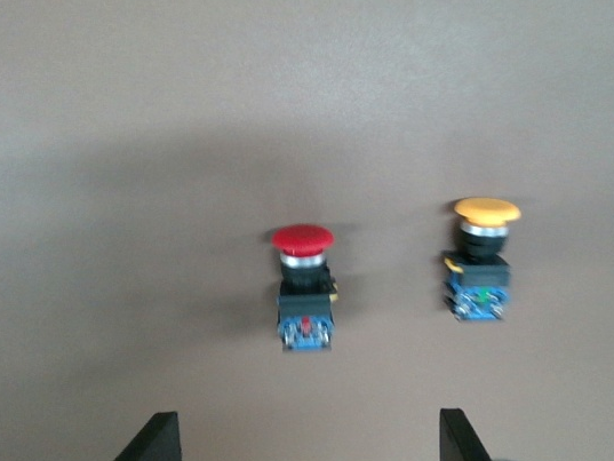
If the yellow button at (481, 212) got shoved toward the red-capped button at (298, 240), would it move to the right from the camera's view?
no
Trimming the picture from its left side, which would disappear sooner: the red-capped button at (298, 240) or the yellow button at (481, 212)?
the red-capped button
